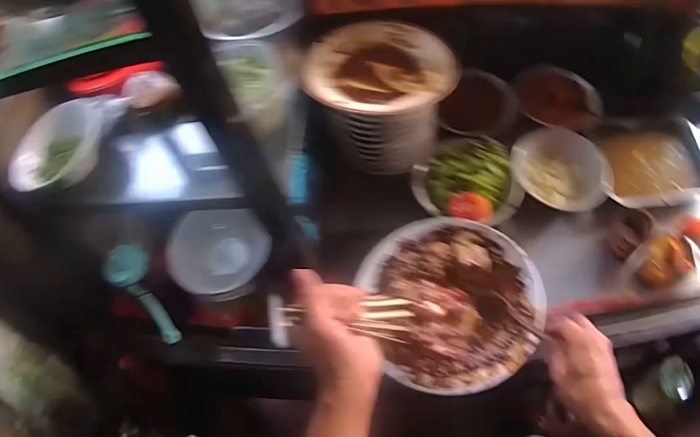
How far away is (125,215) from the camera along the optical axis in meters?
0.66

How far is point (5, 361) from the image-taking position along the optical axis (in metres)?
0.50

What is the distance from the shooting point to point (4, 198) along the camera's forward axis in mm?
477

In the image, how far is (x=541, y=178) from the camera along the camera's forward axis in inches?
25.70

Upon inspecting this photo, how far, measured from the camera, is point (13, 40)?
1.176 feet

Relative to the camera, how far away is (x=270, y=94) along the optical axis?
481 mm

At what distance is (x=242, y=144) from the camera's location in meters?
0.41

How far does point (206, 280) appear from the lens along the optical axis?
0.62 metres

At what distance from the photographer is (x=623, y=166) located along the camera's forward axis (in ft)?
2.04

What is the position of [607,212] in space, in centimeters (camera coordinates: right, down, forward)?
(42.4, -0.1, 64.0)
